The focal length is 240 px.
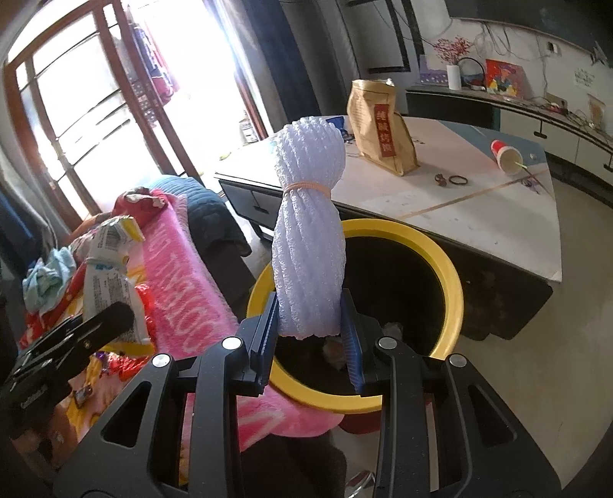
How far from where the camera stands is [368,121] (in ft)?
1.729

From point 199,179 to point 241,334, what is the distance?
6.209 feet

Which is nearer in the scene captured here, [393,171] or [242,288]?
[393,171]

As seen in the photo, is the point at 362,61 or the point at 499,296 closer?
the point at 499,296

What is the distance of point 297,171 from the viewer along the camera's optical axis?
131 mm

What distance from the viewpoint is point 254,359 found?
0.073m

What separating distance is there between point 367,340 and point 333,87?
2227 mm

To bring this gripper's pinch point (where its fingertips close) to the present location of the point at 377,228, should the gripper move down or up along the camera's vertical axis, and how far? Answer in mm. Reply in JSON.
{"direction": "up", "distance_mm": 59}

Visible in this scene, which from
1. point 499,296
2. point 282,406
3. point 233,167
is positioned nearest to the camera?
point 282,406

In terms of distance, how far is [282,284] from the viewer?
107 millimetres

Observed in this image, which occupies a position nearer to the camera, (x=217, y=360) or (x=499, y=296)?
(x=217, y=360)

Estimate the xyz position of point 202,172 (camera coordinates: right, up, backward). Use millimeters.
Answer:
(-1239, 855, -2533)

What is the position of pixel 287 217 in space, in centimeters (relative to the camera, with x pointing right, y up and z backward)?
(-1.0, 1.4, -12.1)

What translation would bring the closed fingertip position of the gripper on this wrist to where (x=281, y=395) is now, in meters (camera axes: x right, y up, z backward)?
(-0.027, -0.122, -0.080)

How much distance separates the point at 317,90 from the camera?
175.8 cm

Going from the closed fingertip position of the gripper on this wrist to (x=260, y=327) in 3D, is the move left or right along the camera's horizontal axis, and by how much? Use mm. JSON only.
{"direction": "left", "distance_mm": 20}

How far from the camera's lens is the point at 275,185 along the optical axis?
737 mm

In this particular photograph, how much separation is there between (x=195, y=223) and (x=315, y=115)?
5.283ft

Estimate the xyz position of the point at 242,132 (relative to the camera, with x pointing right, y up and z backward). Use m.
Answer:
(-0.851, 1.479, -2.806)

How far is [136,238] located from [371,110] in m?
0.555

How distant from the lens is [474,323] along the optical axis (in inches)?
18.85

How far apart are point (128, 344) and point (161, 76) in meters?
2.287

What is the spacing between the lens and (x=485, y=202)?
1.352 ft

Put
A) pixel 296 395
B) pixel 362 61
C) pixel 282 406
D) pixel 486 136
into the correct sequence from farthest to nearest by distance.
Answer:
pixel 362 61
pixel 486 136
pixel 296 395
pixel 282 406

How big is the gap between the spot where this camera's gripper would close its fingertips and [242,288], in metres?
0.821

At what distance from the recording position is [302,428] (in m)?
0.182

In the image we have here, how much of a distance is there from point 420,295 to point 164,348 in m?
0.366
